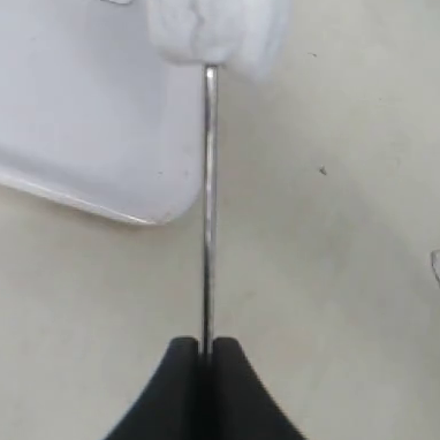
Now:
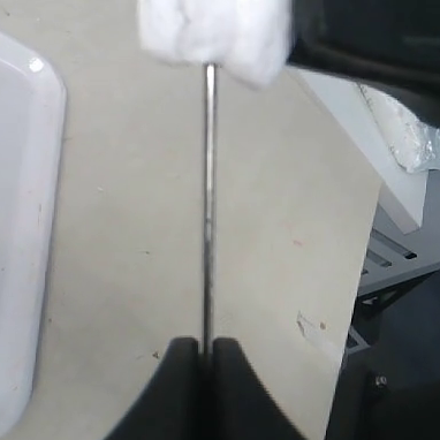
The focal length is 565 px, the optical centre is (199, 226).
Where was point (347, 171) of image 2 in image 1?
out of view
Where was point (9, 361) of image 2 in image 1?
[179, 144]
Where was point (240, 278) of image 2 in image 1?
[413, 103]
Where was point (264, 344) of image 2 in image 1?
[434, 181]
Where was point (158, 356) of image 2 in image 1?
[325, 172]
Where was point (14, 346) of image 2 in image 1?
[183, 128]
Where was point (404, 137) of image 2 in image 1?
out of view
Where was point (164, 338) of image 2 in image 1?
[332, 153]
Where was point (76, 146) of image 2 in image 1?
out of view
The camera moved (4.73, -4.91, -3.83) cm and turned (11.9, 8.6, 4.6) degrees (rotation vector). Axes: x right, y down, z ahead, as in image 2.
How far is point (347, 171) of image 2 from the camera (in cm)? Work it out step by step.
Same point in image 1: out of view, so can't triangulate
Estimated depth ≈ 67.8 cm
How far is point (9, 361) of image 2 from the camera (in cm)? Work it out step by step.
Same point in image 1: (179, 144)
Lens distortion: small
With the camera's turn undone = (179, 144) rotated by (-11.9, -8.6, -4.6) degrees = (91, 267)
Parallax in y = 267 - 361 = -94 px
Pixels from centre = 267 - 226 = 41 px
Depth = (focal length × move down - pixels from centre × move ahead) / parallax = (565 × (-4.91) - 41 × (-3.83)) / (-94) = (-2774.15 - (-157.03)) / (-94) = -2617.12 / (-94) = 27.8 cm
